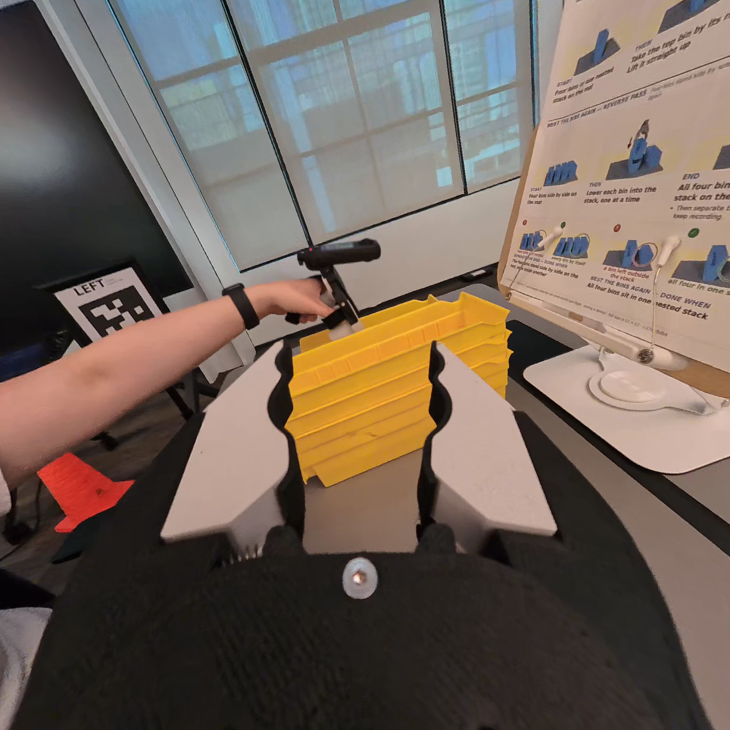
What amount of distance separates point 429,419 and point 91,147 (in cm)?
162.3

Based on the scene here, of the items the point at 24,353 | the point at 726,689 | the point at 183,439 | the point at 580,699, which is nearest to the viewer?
the point at 580,699

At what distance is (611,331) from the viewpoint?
273mm

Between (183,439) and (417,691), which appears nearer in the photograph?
(417,691)

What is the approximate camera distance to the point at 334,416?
0.345 meters

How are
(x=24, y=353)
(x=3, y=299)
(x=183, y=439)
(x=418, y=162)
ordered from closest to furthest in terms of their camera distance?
1. (x=183, y=439)
2. (x=3, y=299)
3. (x=24, y=353)
4. (x=418, y=162)

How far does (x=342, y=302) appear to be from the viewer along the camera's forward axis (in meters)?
0.481

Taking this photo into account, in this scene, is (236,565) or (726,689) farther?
(726,689)

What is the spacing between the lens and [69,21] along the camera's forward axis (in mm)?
1955

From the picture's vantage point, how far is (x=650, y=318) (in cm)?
25.0

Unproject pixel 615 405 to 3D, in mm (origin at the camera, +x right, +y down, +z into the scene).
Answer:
(304, 49, 372)

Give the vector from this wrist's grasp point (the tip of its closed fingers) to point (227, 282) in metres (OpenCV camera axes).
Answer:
(-1.261, -0.745, 2.669)

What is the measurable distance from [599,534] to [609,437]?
0.368 m

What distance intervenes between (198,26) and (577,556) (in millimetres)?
3446

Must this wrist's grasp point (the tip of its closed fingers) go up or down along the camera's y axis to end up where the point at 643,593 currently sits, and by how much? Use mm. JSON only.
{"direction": "down", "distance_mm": 52}

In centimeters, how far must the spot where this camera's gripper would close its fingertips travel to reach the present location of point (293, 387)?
28.7

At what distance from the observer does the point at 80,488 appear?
60.58 inches

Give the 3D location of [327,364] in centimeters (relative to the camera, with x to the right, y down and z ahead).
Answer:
(-5.2, -0.1, 42.6)

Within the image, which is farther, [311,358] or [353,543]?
[311,358]

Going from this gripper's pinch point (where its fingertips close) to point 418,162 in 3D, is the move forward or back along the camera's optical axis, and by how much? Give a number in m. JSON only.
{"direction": "forward", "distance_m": 2.598}

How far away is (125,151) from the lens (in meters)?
1.934

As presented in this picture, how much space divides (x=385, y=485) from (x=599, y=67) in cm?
48.8

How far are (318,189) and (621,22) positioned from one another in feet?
9.252

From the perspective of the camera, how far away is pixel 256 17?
2.195m

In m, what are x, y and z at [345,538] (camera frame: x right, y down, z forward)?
(-0.021, 0.191, 0.337)

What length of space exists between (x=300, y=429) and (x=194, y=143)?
3086 millimetres

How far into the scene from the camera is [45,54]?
3.386 ft
